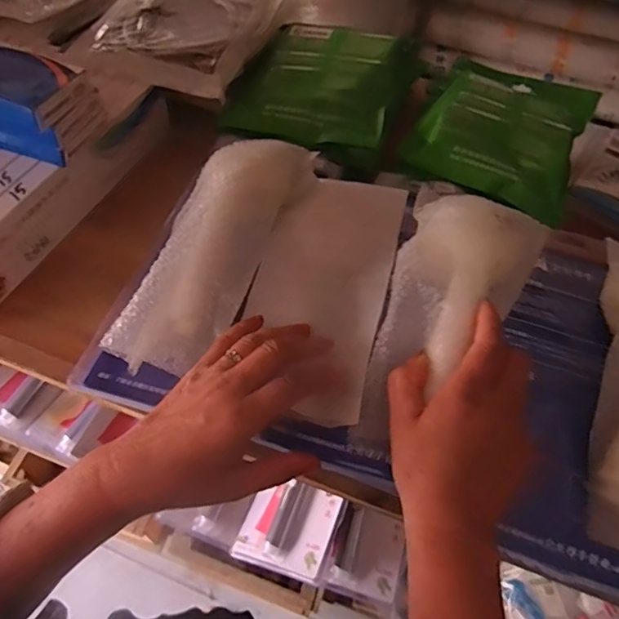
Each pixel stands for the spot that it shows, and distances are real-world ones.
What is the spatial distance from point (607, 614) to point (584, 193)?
0.507 metres

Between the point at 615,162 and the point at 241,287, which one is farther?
the point at 615,162

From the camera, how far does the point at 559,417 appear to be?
38.0cm

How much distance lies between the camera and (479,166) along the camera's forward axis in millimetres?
511

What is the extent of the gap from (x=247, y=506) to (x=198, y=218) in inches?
22.71

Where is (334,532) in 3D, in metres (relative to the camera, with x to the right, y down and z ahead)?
(0.037, 0.328, 0.726)

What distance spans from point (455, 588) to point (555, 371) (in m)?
0.204

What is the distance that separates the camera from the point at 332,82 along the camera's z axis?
562 millimetres

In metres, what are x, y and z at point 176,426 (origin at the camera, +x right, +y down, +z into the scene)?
(-0.082, 0.073, 0.306)

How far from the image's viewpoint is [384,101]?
0.549 metres

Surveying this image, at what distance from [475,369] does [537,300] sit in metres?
0.172

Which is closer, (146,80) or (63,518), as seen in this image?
(63,518)

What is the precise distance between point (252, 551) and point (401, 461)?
1.793 ft

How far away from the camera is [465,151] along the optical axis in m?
0.512

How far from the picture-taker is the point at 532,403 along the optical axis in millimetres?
384

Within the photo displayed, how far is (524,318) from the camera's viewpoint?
428mm

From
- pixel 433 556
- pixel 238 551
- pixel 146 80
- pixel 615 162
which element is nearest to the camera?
pixel 433 556

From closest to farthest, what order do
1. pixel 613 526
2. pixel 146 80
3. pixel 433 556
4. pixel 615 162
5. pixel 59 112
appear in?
pixel 433 556 < pixel 613 526 < pixel 59 112 < pixel 146 80 < pixel 615 162

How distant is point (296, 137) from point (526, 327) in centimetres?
31.1

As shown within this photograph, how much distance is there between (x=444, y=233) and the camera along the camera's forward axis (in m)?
0.390

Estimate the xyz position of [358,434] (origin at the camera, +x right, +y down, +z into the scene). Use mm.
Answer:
(36, 90, 355)

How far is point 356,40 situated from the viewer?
0.621 m

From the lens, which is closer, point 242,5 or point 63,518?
point 63,518
